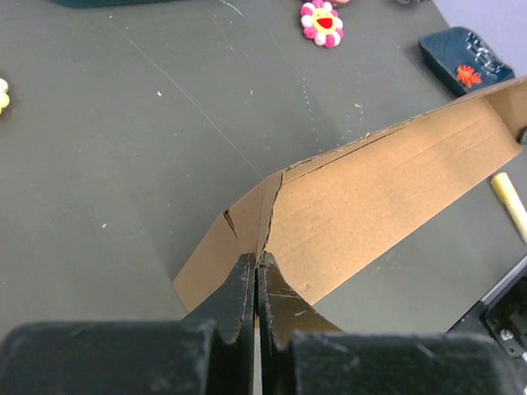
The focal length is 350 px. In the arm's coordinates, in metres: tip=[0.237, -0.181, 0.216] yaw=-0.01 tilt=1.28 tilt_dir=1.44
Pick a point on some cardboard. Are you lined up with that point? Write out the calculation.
Cardboard: at (329, 213)
Going straight down, the gripper lands at: (257, 261)
Offset right in the image ≈ 0.045 m
Offset up in the image ≈ 0.032 m
Image right, in the arm's axes = (cos(yaw), sin(yaw)) = (cos(-0.01), sin(-0.01)) = (1.000, -0.010)
Image up, in the arm's axes = (-sin(yaw), cos(yaw)) = (0.010, 1.000)
Move = offset right × image right + offset up × image up = 0.045 × (1.000, -0.010) + 0.032 × (0.010, 1.000) = (0.045, 0.032) m
New position = tip + move = (0.237, -0.181) + (0.045, 0.032) = (0.282, -0.149) m
Length of the move = √(0.045² + 0.032²) = 0.055 m
Lined up (within 0.02 m)? 0.055 ≥ 0.02, so no
